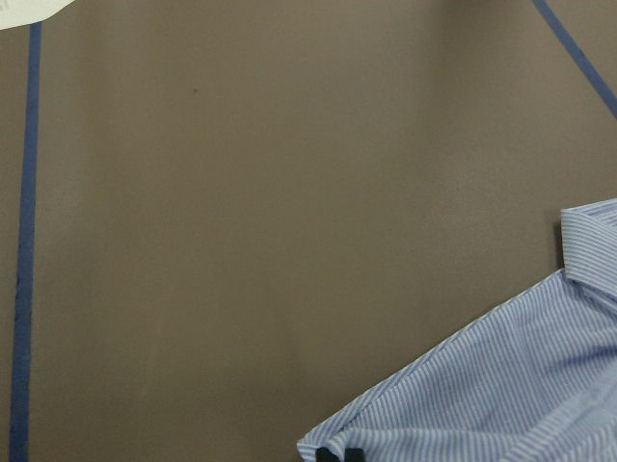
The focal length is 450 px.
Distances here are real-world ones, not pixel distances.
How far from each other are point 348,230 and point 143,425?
154mm

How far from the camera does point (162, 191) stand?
29.1 cm

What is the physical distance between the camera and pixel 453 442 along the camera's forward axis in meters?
0.214

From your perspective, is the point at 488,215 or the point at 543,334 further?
the point at 488,215

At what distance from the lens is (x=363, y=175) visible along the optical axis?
28.9 centimetres

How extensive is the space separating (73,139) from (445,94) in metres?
0.263

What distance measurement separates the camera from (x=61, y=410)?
23.4cm

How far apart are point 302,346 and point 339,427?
0.045 metres

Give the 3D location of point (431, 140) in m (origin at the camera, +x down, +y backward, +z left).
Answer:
(-0.062, -0.299, -0.082)

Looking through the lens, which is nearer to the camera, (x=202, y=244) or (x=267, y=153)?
(x=202, y=244)

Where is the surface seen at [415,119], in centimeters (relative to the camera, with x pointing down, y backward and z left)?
(-7.8, -30.7, -7.3)

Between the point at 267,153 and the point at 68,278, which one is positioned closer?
the point at 68,278

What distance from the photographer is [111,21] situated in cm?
36.3

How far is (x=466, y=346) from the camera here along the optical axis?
0.236 m

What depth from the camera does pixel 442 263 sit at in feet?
0.855

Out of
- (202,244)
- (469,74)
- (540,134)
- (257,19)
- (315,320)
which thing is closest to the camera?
(315,320)

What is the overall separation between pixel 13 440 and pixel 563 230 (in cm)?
32.1

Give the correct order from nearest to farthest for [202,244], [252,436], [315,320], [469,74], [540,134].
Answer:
[252,436] → [315,320] → [202,244] → [540,134] → [469,74]

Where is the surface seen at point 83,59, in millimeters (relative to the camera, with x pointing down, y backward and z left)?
(-136, -347, 175)

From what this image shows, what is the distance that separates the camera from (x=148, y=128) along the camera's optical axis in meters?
0.315

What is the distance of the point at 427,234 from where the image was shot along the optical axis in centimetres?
26.9

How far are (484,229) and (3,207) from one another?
306 millimetres

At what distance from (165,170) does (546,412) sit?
0.261 metres
